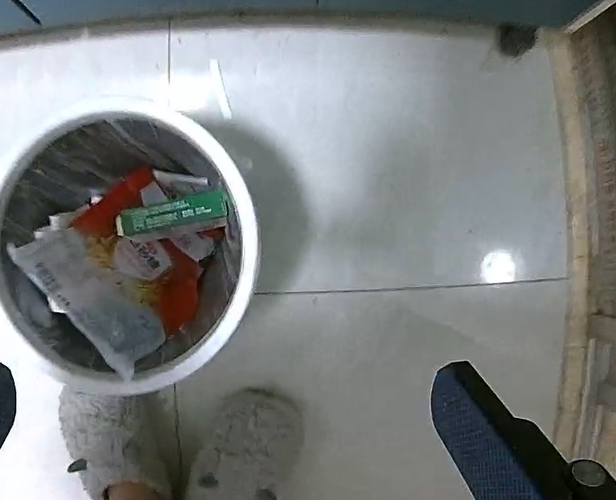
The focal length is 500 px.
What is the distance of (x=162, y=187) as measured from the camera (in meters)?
0.531

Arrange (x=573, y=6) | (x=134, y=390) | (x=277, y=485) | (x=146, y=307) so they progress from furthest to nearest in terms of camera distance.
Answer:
(x=277, y=485)
(x=573, y=6)
(x=146, y=307)
(x=134, y=390)

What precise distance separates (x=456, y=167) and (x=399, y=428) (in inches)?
14.68

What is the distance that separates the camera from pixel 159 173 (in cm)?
52.5

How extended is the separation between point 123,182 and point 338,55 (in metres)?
0.352

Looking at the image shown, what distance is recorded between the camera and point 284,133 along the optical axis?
669 mm

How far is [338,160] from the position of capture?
0.675 m

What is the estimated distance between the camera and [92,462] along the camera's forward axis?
57.0cm

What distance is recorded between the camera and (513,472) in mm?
86

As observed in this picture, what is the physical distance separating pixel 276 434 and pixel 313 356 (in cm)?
11.6

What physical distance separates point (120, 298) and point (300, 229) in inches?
11.58

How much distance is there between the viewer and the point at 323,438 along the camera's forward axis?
2.233 feet

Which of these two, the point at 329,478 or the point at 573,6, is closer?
the point at 573,6

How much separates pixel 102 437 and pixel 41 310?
237mm

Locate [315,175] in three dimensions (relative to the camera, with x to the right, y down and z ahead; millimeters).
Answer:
(11, -99, 673)

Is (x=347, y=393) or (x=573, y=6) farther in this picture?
(x=347, y=393)

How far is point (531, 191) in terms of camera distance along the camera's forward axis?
70.1cm

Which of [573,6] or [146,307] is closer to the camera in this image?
[146,307]

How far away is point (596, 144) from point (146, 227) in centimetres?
65.2

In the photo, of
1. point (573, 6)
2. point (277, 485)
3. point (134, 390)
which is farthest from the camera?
point (277, 485)

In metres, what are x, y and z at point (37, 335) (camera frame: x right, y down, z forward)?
(-0.240, 0.080, 0.408)

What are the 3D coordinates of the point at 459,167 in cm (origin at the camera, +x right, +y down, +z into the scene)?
(21.6, -11.2, 69.0)

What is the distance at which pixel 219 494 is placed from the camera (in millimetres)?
606
